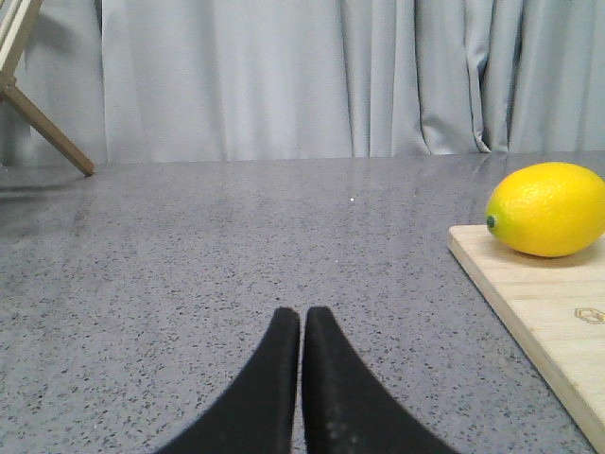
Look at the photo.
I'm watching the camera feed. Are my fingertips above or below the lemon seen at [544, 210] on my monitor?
The fingertips appear below the lemon seen at [544, 210] in the picture.
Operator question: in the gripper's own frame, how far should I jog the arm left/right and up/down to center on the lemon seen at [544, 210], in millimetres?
The sideways and vertical offset from the gripper's axis to the lemon seen at [544, 210] is 158mm to the right and 35mm down.
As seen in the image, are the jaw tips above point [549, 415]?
Yes.
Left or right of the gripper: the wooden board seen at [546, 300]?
It's right for the wooden board seen at [546, 300].
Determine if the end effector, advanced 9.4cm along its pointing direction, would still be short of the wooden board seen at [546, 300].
yes
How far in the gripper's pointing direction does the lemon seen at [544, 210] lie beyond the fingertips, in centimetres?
Close to 18.2cm.
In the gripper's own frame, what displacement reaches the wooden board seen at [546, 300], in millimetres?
It's 147mm to the right, 78mm down and 143mm forward in the gripper's frame.
